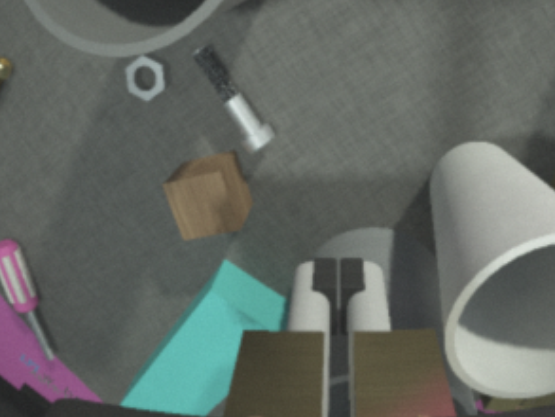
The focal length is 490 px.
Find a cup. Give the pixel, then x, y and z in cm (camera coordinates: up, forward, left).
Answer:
(533,296), at (-3.8, 17.6, -10.1)

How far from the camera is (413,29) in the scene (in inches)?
7.96

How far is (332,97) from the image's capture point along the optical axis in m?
0.22

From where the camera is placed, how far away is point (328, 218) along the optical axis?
0.817 feet

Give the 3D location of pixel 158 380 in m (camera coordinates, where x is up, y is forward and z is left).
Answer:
(-0.104, 0.279, 0.073)

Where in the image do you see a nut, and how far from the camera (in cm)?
[139, 80], 22.9 cm

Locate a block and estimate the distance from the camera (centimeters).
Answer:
[209, 196], 22.1 centimeters

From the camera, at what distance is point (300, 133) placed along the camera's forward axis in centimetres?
23.2

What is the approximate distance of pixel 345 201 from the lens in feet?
0.80

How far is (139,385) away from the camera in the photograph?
0.934 ft

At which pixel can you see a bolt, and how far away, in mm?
(233, 103), 218 mm

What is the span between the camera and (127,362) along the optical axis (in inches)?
12.66

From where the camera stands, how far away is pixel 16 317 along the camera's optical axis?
0.33 m
